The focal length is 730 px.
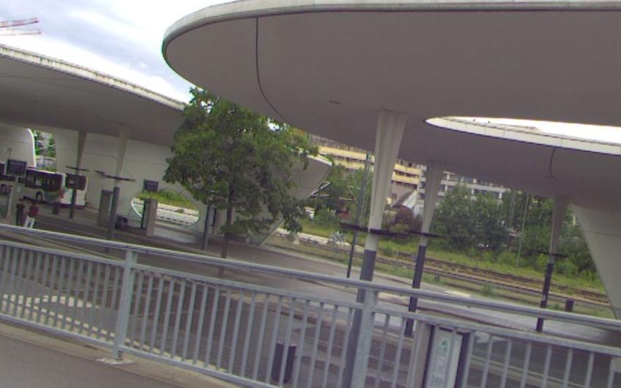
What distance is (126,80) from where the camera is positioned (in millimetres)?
30024

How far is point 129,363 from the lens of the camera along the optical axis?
61.5ft

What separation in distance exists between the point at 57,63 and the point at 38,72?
748 millimetres

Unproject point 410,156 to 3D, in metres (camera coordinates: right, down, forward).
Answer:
(3.79, -1.36, 27.19)

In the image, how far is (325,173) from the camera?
185 feet

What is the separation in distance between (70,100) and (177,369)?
53.5ft

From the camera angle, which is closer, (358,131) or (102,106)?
(358,131)

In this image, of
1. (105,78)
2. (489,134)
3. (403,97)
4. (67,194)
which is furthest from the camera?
(67,194)

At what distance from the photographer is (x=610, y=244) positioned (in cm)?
4303

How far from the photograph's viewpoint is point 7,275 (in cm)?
765

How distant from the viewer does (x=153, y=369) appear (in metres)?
18.2

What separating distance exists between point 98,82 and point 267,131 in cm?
702

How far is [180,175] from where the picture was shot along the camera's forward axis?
106 feet

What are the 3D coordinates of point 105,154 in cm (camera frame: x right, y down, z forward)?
(-1939, -349, 7393)

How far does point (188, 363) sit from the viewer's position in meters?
18.7

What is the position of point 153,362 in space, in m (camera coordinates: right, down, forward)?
(-3.82, 4.02, 18.37)

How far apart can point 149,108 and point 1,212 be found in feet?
57.3

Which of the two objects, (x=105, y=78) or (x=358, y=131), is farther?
(x=105, y=78)

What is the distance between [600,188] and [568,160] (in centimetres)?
402

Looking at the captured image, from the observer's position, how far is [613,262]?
141 feet

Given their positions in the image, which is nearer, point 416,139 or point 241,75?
point 241,75

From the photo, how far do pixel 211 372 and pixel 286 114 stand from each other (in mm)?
7422

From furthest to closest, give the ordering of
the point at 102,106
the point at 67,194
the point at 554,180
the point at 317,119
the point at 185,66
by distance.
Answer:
the point at 67,194, the point at 102,106, the point at 554,180, the point at 317,119, the point at 185,66
